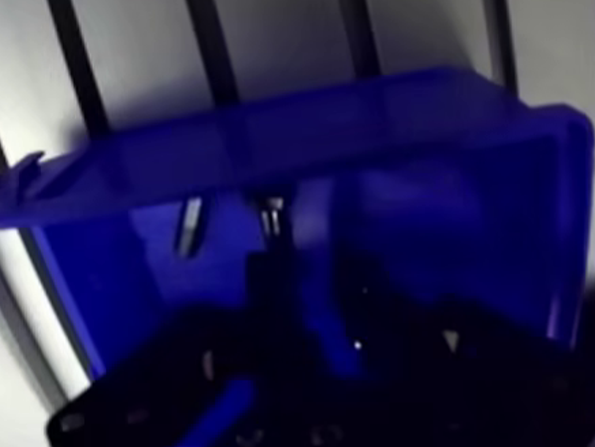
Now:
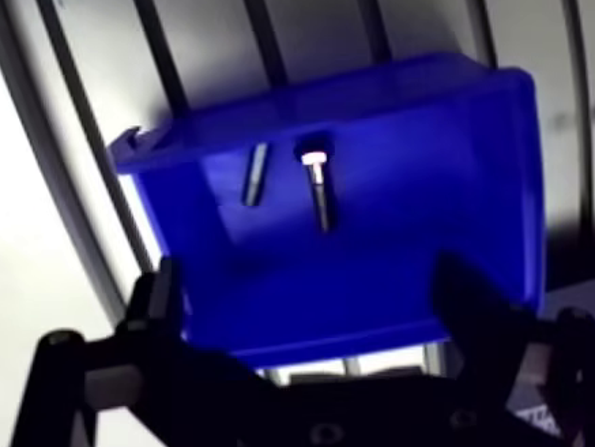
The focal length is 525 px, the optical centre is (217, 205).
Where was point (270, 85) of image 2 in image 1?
[214, 100]
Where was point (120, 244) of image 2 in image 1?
[37, 293]
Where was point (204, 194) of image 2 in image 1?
[126, 243]
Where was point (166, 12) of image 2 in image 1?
[83, 3]
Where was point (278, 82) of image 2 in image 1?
[226, 97]
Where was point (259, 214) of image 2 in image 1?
[198, 265]
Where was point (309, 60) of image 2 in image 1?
[269, 71]
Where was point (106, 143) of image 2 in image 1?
[11, 168]
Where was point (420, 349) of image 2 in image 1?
hidden
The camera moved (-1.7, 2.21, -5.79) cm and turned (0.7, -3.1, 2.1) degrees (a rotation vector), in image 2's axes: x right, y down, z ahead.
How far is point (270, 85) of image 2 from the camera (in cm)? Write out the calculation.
Match in image 1: (214, 100)
Lens distortion: small
Corrected for the turn = (214, 100) rotated by (-0.7, 3.1, -2.1) degrees = (239, 106)
Parallax in x = 239 - 270 = -31 px
Pixels from centre = 239 - 217 = 22 px
Depth = (focal length * move right - pixels from centre * move ahead) / parallax = (525 * (-1.7) - 22 * (-5.79)) / (-31) = (-892.5 - (-127.38)) / (-31) = -765.12 / (-31) = 24.7 cm
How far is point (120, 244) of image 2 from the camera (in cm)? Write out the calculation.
Match in image 1: (37, 293)
Lens distortion: too large to triangulate
Depth: about 29.3 cm
